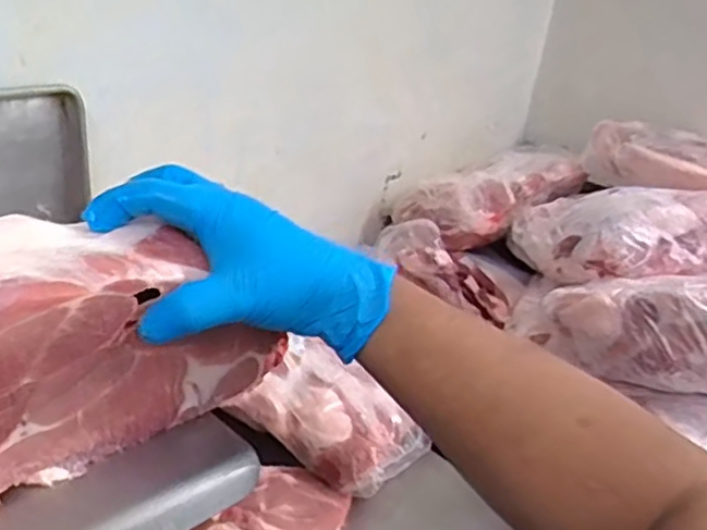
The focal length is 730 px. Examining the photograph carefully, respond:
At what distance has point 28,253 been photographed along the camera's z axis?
1.224ft

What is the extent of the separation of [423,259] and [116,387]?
782 millimetres

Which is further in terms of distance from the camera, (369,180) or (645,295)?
(369,180)

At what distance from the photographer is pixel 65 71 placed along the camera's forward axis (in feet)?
2.856

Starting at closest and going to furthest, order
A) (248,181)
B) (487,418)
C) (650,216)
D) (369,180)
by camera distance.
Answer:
1. (487,418)
2. (650,216)
3. (248,181)
4. (369,180)

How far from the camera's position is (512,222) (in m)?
1.296

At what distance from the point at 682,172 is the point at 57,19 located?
98.7 cm

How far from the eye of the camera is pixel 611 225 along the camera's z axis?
39.48 inches

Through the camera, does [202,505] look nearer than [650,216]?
Yes

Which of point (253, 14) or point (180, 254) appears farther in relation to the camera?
point (253, 14)

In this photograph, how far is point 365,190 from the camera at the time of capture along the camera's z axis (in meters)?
1.366

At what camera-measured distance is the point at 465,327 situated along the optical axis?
0.427 meters

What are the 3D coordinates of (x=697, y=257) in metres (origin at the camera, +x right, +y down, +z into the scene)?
(0.475, -0.009, 1.046)

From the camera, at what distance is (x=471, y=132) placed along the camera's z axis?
1508 millimetres

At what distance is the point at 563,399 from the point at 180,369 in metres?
0.221

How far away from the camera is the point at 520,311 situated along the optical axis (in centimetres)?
115.7

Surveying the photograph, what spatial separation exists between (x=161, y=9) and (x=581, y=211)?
0.638 m

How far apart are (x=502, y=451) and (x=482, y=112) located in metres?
1.206

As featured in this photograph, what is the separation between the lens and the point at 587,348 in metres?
0.958

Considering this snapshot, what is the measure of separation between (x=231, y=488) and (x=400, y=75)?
1048 millimetres

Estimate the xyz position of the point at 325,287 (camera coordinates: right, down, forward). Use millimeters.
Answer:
(-16, 13, 419)

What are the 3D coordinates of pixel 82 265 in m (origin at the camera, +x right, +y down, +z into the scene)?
(-0.142, 0.000, 0.379)

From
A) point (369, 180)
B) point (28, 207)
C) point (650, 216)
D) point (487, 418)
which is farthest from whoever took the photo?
point (369, 180)
